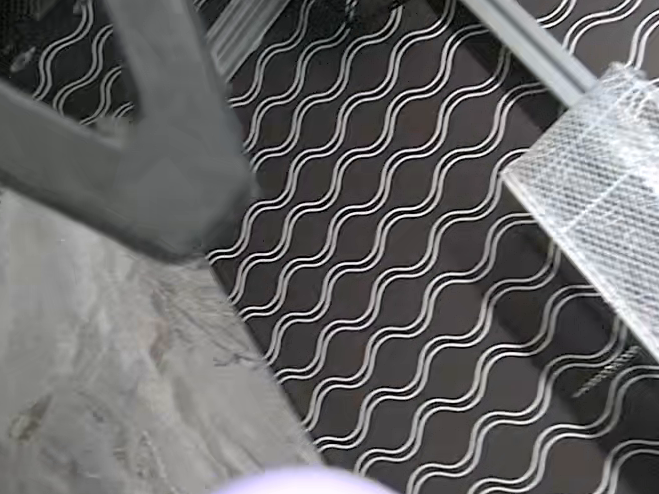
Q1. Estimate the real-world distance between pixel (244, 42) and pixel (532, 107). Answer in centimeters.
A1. 34.9 centimeters

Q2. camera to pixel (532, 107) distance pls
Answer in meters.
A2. 0.643 meters

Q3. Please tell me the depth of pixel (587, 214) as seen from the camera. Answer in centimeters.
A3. 46.6 centimeters

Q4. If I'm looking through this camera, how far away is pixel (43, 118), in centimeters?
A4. 7.2 centimeters

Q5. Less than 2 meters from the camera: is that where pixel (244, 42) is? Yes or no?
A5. yes

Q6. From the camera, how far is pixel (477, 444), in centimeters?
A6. 63.3 centimeters

